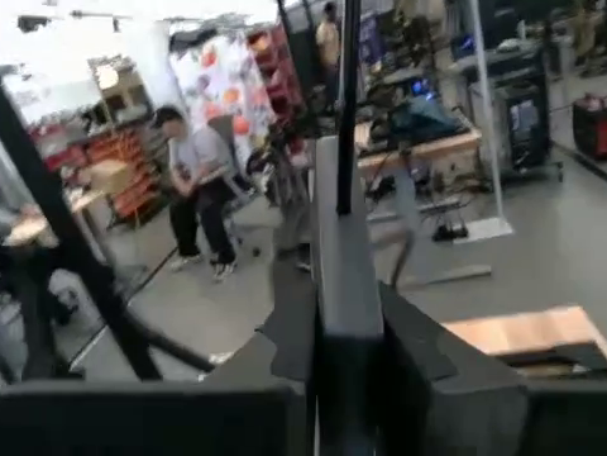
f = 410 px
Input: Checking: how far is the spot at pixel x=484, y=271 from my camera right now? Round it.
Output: about 2.4 meters
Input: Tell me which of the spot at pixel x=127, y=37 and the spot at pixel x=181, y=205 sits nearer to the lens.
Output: the spot at pixel x=181, y=205
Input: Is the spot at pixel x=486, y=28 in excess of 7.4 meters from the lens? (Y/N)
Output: N
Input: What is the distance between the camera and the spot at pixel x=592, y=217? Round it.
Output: about 2.6 meters
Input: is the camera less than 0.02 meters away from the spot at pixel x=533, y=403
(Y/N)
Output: N
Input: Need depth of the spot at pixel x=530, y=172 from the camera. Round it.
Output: about 3.4 meters
